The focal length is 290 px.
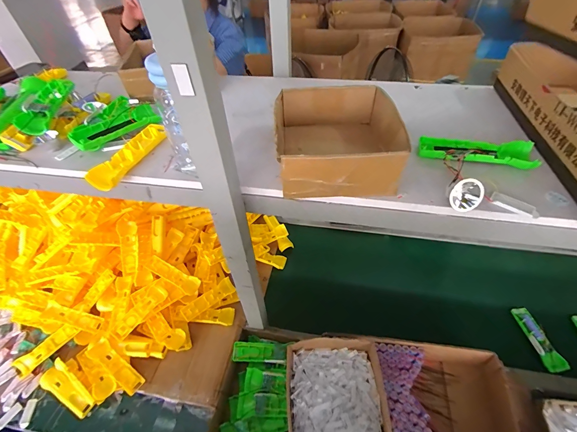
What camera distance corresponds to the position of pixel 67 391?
724 mm

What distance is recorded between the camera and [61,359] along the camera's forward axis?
790mm

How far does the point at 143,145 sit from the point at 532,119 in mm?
664

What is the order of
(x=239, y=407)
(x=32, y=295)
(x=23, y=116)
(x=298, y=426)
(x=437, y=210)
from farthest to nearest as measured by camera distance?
1. (x=32, y=295)
2. (x=239, y=407)
3. (x=298, y=426)
4. (x=23, y=116)
5. (x=437, y=210)

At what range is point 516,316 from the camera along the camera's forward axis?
0.836 metres

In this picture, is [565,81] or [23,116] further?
[565,81]

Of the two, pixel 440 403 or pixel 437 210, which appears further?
pixel 440 403

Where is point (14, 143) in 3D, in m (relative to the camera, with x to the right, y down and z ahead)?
(-0.494, -0.131, 0.519)

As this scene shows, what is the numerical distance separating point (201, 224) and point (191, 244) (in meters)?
0.077

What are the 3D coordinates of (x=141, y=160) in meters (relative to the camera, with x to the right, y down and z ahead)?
(-0.249, -0.093, 0.488)

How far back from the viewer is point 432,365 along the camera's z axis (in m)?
0.745

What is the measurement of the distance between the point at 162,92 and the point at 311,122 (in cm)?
26.7

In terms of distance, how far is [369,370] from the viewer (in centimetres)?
66.4

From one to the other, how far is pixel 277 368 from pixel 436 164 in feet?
1.934

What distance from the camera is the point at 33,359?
77.0cm

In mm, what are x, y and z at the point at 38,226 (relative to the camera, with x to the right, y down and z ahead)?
(-786, 32, 905)

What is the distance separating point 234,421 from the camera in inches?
26.09

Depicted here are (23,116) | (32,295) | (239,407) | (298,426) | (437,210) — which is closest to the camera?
(437,210)

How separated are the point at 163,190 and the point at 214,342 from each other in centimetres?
51.2

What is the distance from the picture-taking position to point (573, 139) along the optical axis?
395 mm

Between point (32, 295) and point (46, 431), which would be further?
point (32, 295)

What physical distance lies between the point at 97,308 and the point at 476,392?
1.018 metres

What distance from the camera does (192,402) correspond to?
725mm
